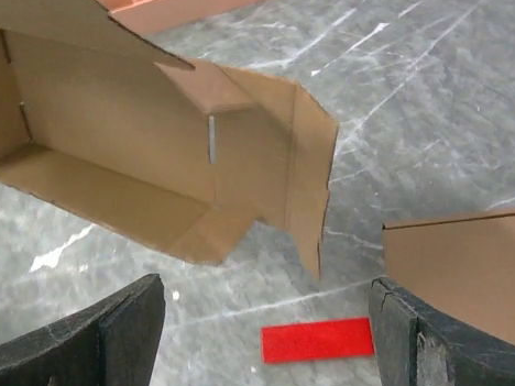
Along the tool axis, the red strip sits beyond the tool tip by 6.5 centimeters.
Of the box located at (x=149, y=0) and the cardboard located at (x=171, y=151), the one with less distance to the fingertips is the cardboard.
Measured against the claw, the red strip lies right.
